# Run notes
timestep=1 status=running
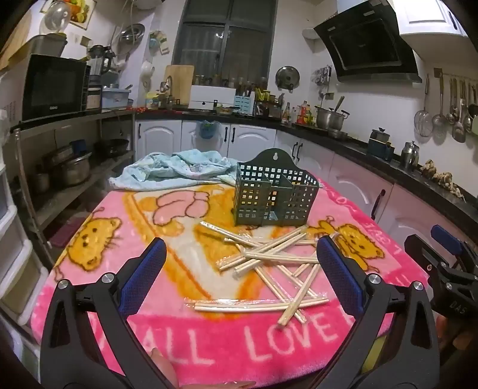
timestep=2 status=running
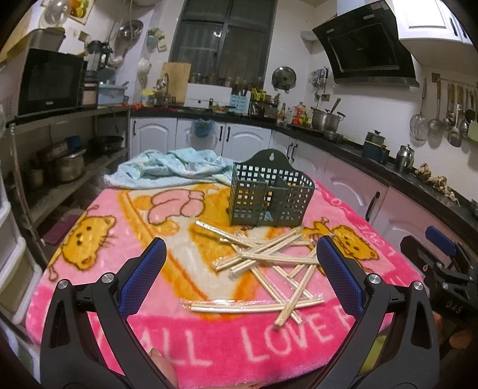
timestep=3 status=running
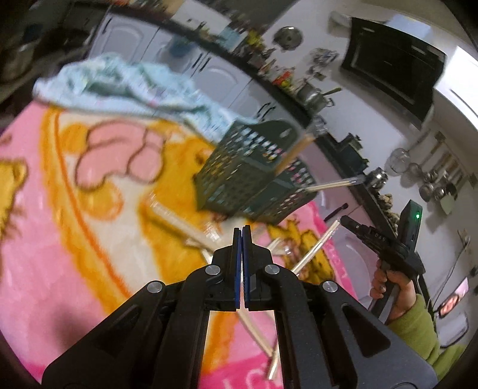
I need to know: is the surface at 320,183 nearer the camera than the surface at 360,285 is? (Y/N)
N.
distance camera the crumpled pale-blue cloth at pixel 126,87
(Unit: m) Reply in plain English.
The crumpled pale-blue cloth at pixel 126,87 sits about 0.28 metres away.
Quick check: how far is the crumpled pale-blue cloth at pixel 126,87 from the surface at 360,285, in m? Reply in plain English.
Approximately 0.85 metres.
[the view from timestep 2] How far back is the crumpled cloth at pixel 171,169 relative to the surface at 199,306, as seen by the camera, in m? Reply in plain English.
My estimate is 0.35 metres.
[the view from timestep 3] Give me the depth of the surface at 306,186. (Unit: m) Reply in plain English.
It's about 0.33 metres away.
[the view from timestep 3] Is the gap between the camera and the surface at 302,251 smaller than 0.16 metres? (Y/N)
N.
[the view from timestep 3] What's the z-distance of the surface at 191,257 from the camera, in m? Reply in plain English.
Approximately 0.20 metres.
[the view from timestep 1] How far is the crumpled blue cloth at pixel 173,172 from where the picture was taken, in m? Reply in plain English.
Around 0.56 metres.
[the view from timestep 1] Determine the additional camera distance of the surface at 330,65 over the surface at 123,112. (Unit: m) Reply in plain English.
0.37 metres, approximately.
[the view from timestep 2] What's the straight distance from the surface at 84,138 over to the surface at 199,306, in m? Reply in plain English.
I get 1.58 metres.
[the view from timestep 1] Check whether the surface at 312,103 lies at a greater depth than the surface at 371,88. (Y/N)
Y.
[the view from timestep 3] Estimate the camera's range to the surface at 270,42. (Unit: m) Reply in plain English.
1.43 metres, roughly.
